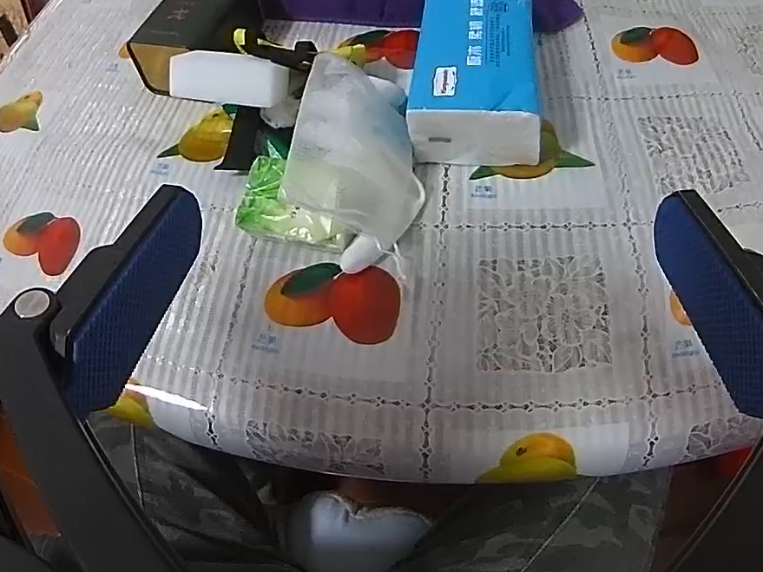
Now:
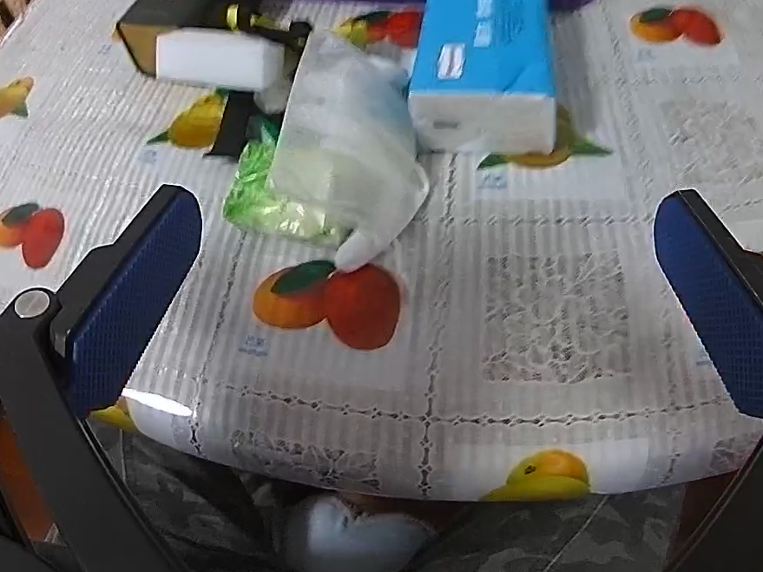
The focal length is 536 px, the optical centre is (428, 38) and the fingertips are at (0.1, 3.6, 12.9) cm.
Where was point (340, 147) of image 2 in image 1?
[344, 161]
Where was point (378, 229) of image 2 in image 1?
[379, 235]
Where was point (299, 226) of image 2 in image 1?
[307, 233]
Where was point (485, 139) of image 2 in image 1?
[476, 153]
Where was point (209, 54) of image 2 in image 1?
[219, 74]
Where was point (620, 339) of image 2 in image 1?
[601, 333]
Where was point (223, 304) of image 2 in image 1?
[236, 305]
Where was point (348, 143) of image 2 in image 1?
[351, 157]
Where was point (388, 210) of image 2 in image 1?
[388, 218]
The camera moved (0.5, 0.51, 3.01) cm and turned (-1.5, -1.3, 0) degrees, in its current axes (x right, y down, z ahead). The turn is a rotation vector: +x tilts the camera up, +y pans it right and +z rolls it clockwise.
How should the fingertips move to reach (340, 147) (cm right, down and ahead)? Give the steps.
Match in image 1: (344, 161)
Lens distortion: small
With the camera's turn undone = (344, 161) rotated by (1.5, 1.3, 0) degrees = (357, 146)
Disparity in x = 357 - 340 = 17 px
Pixels from centre = 357 - 428 = -71 px
Depth = (focal length * move right - pixels from centre * move ahead) / disparity = (536 * 0.5 - (-71) * 3.01) / 17 = (268 - (-213.71)) / 17 = 481.71 / 17 = 28.3 cm
Right of the camera ≈ -4.8 cm
Down from the camera ≈ 6.0 cm
Offset = (right, down, depth) - fingertips = (-4.8, 6.0, 28.3) - (0.1, 3.6, 12.9) = (-4.9, 2.4, 15.4) cm
If I closed now, would that point be between the fingertips? no
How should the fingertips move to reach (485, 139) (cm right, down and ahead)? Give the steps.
Match in image 1: (476, 153)
Lens distortion: small
With the camera's turn undone = (476, 153) rotated by (1.5, 1.3, 0) degrees = (488, 139)
Disparity in x = 488 - 485 = 3 px, too small to triangulate
Depth ≈ 33.6 cm
Right of the camera ≈ 3.6 cm
Down from the camera ≈ 6.5 cm
Offset = (right, down, depth) - fingertips = (3.6, 6.5, 33.6) - (0.1, 3.6, 12.9) = (3.5, 2.9, 20.7) cm
If I closed now, would that point be between the fingertips? no
